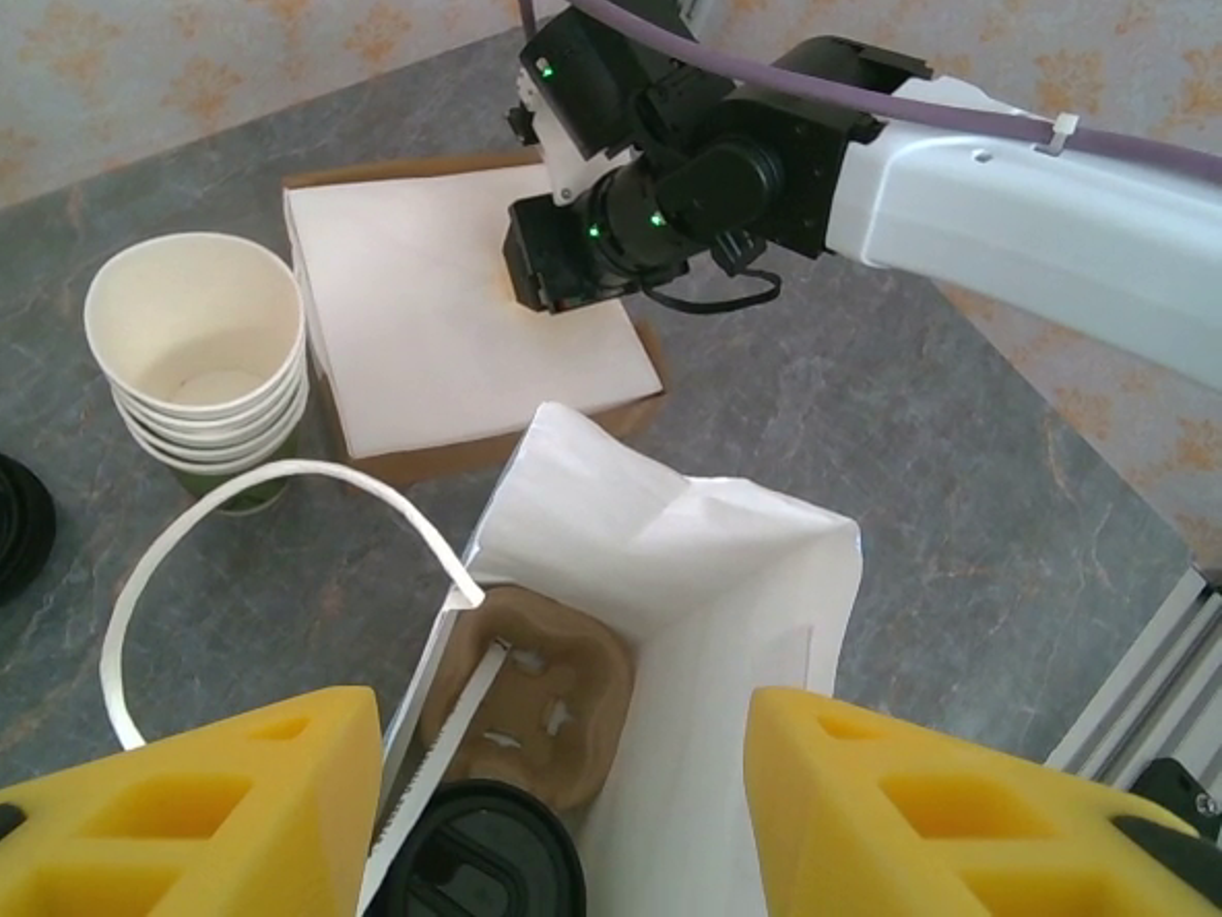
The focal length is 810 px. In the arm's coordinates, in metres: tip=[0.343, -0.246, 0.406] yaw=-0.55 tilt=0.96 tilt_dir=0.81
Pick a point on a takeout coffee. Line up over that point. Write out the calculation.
Takeout coffee: at (490, 868)
Spot straight below the gripper: (371, 817)
Error right in the picture ≈ 0.041 m
Error up in the picture ≈ -0.022 m
Picture right, in the arm's axes = (cos(yaw), sin(yaw)) = (cos(-0.55), sin(-0.55)) = (0.853, -0.523)
Picture up, in the arm's axes = (-sin(yaw), cos(yaw)) = (0.523, 0.853)
Move = error right · picture right + error up · picture up = 0.041 · (0.853, -0.523) + (-0.022) · (0.523, 0.853) = (0.023, -0.040) m
Goal = tip + move = (0.343, -0.246) + (0.023, -0.040) = (0.366, -0.286) m
Distance to move = √(0.023² + (-0.040)²) = 0.046 m
Lined up already (within 0.02 m)? 0.046 ≥ 0.02, so no
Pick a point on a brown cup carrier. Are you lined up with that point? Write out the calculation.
Brown cup carrier: at (543, 701)
Spot straight below the gripper: (371, 817)
Error right in the picture ≈ 0.092 m
Error up in the picture ≈ 0.061 m
Picture right, in the arm's axes = (cos(yaw), sin(yaw)) = (cos(-0.55), sin(-0.55)) = (0.853, -0.523)
Picture up, in the arm's axes = (-sin(yaw), cos(yaw)) = (0.523, 0.853)
Move = error right · picture right + error up · picture up = 0.092 · (0.853, -0.523) + 0.061 · (0.523, 0.853) = (0.110, 0.004) m
Goal = tip + move = (0.343, -0.246) + (0.110, 0.004) = (0.453, -0.242) m
Distance to move = √(0.110² + 0.004²) = 0.110 m
Lined up (within 0.02 m)? 0.110 ≥ 0.02, so no
